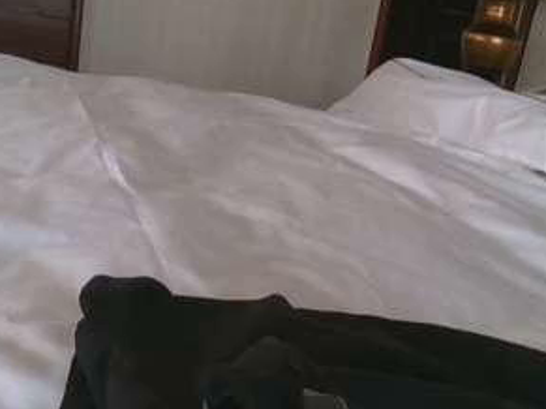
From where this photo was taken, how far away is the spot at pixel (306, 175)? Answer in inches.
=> Roughly 35.2 inches from the viewpoint.
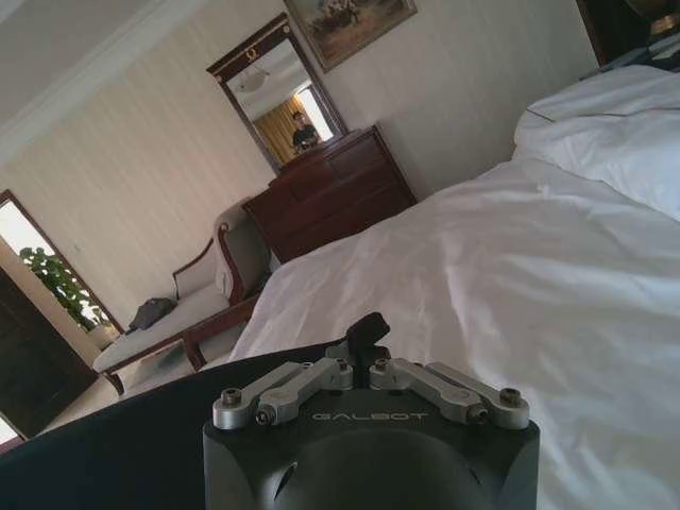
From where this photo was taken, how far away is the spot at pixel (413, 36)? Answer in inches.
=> Roughly 119.0 inches from the viewpoint.
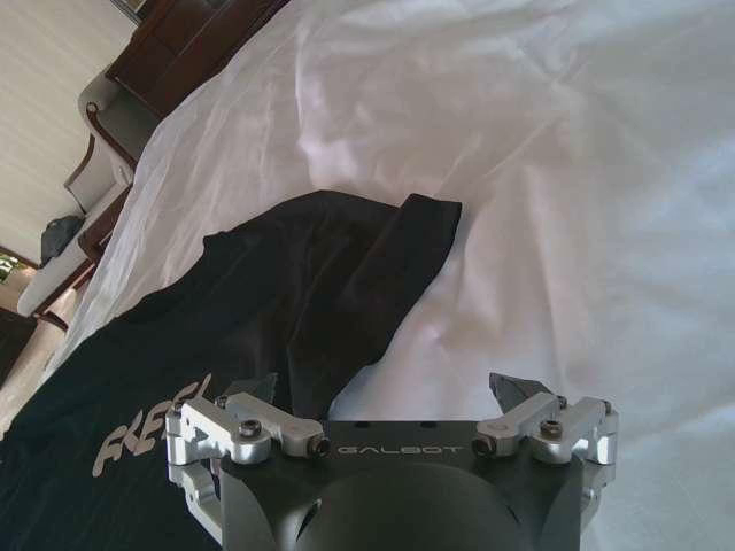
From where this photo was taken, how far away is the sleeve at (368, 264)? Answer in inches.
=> Roughly 13.3 inches from the viewpoint.
